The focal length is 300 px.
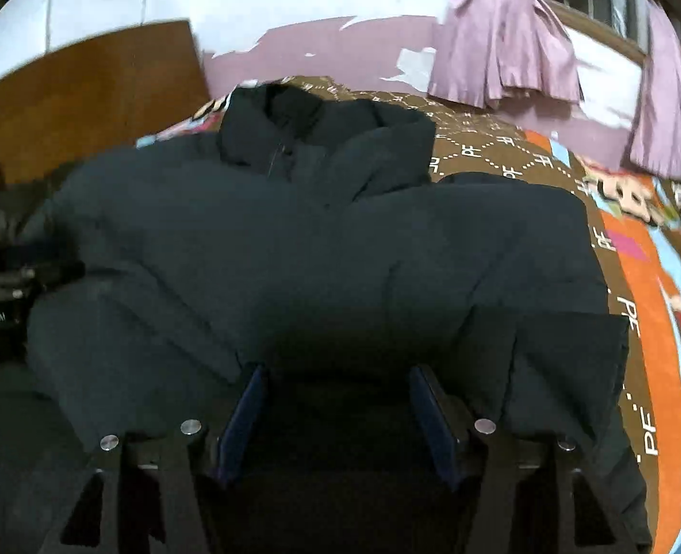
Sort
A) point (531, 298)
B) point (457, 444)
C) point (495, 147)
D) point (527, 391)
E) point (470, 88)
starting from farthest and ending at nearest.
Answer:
point (470, 88) → point (495, 147) → point (531, 298) → point (527, 391) → point (457, 444)

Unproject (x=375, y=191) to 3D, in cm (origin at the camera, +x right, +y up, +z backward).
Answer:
(3.1, 7.5, -25.2)

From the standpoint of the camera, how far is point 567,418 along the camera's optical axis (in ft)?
0.282

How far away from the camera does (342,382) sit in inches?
4.56

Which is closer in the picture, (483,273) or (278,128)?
(483,273)

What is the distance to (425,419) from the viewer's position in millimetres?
88

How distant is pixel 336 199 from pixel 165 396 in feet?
0.647

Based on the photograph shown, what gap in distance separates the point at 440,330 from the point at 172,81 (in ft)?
4.061

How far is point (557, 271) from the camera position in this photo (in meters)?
0.132

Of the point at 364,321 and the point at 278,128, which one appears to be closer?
the point at 364,321

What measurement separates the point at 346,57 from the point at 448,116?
1.479ft

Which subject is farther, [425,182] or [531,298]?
[425,182]

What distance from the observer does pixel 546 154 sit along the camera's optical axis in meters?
0.322

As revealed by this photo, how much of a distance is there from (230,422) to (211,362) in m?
0.046

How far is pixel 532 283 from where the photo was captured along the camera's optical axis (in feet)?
0.429

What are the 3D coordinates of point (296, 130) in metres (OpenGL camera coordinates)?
(-0.047, 0.159, -0.292)

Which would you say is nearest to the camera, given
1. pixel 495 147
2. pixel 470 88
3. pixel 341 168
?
pixel 341 168

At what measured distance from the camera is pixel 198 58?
902mm

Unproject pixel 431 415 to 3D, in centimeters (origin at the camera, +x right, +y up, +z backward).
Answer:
(2.9, -4.3, -8.4)

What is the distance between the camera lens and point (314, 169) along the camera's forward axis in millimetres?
261

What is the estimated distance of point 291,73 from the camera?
90.6 centimetres

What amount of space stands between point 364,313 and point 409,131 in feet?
0.684

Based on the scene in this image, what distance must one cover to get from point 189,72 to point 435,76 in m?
0.927
